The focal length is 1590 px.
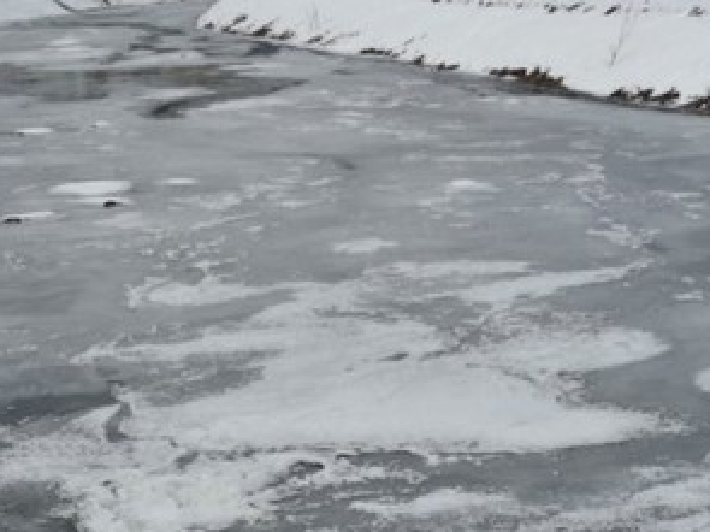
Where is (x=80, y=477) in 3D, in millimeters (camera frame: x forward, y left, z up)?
(7269, 1271, -980)

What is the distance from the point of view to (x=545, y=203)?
14875mm

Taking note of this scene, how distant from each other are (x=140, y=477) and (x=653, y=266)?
5.63 metres

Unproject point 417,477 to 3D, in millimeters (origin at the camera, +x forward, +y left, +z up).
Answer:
(7184, -281, -960)

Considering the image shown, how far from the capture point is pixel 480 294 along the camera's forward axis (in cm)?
1088

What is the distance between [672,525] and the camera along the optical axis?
6463 mm

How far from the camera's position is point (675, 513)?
6.60 meters

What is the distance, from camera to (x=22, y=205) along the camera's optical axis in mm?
15642

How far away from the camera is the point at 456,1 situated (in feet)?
145

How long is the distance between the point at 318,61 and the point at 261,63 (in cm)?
145

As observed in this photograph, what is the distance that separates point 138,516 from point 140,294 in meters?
4.61

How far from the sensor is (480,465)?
7336mm

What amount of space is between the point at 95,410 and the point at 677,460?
305 centimetres

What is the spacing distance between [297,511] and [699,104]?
19.0 m

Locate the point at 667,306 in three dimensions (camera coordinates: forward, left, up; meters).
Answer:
(10.43, -2.03, -0.27)

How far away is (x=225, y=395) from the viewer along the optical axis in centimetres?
854

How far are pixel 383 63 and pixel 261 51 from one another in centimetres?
718

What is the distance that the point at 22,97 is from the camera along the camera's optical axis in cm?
2944
